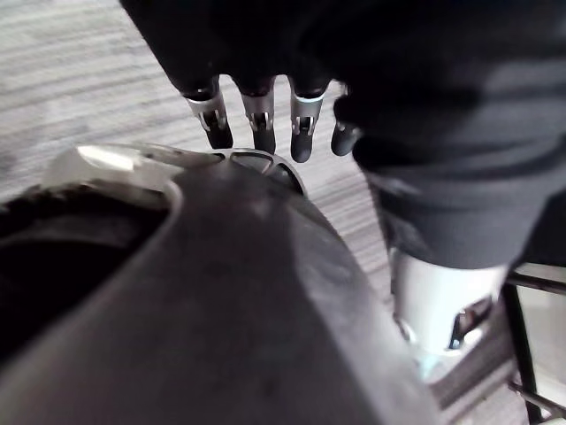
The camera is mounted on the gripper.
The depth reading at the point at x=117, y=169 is 12.1 cm.
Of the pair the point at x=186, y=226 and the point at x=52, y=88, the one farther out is the point at x=52, y=88.
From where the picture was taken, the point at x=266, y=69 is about 8.1 cm away.
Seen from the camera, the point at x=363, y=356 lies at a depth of 7.0 cm.
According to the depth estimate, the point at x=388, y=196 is 7.1 cm from the camera.
